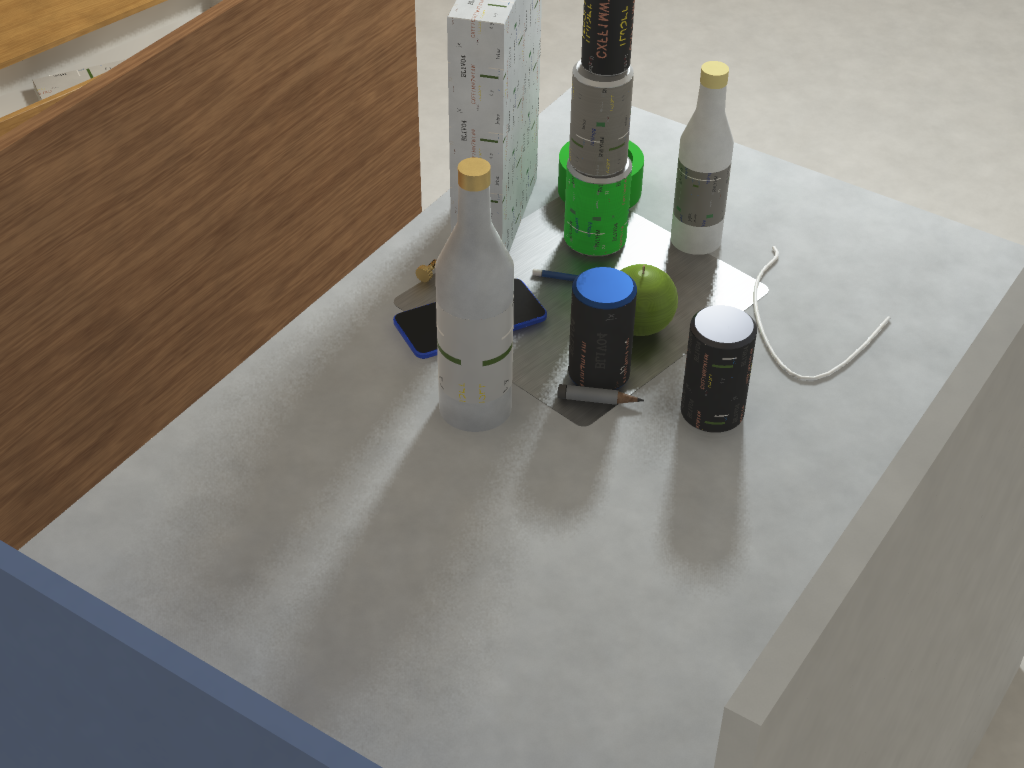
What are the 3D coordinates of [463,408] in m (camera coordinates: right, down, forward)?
(-0.049, 0.025, 1.590)

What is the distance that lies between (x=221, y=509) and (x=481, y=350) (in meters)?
0.30

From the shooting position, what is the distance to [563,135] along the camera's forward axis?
79.27 inches

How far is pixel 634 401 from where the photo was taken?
163.5cm

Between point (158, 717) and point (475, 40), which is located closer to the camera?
point (158, 717)

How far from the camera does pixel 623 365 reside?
5.370ft

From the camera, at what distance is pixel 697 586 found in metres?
1.46

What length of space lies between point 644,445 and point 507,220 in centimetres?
34.1

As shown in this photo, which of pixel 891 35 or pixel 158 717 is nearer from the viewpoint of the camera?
pixel 158 717

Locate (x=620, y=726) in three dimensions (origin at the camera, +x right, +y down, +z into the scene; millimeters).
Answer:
(93, 293, 1346)

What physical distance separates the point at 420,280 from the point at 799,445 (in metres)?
0.47

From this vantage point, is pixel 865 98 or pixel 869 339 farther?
pixel 865 98

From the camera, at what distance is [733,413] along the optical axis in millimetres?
1596

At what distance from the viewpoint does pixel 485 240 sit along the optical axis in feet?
4.83

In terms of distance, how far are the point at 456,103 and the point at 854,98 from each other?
1929 millimetres

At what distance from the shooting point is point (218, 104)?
1915 mm

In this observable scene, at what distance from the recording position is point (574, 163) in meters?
1.75
